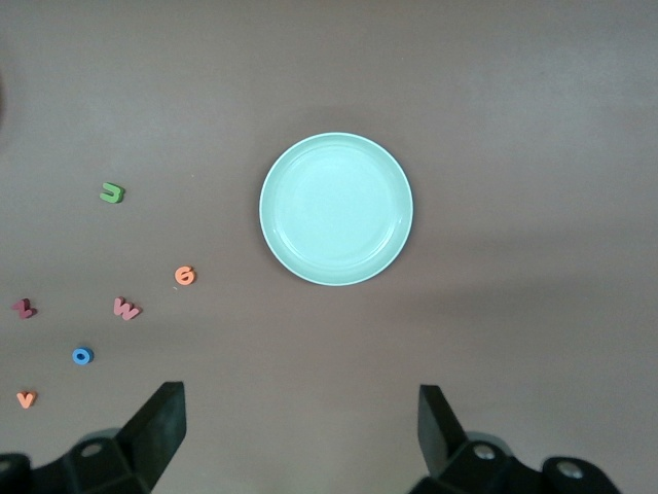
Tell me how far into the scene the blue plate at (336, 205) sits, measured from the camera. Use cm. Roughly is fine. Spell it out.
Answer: fifty-three centimetres
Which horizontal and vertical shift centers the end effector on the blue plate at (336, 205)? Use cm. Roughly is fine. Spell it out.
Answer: right: two centimetres; up: seven centimetres
